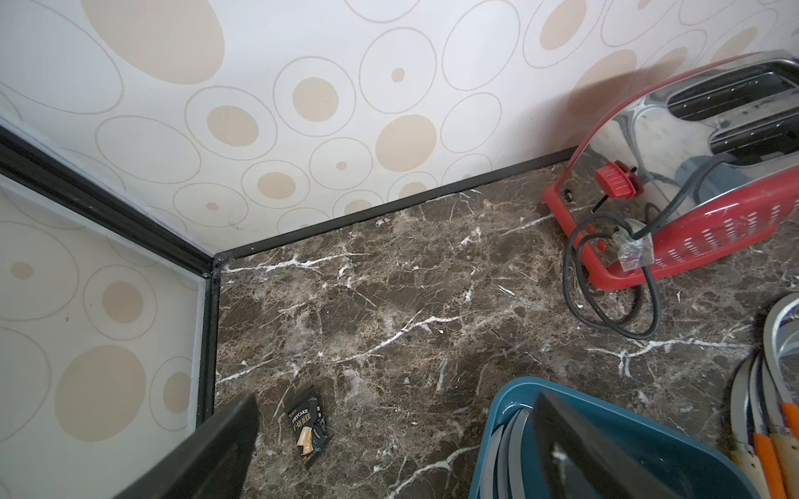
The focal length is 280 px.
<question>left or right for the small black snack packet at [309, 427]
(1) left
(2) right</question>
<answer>(1)</answer>
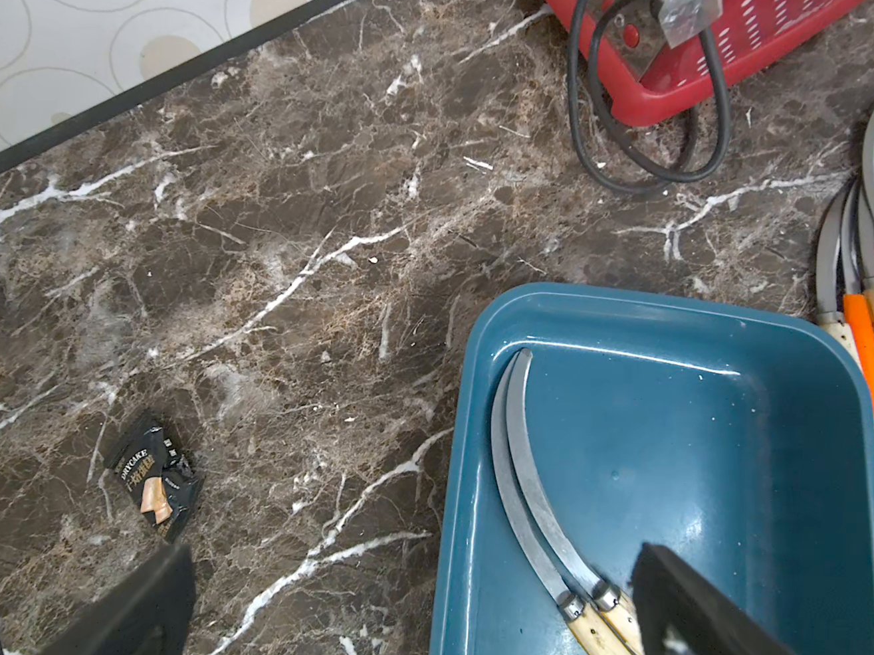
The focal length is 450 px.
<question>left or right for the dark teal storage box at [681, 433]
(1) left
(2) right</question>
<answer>(2)</answer>
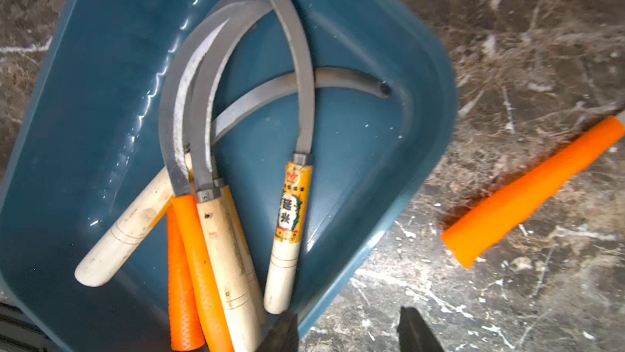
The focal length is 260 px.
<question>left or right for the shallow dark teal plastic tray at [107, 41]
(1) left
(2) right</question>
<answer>(1)</answer>
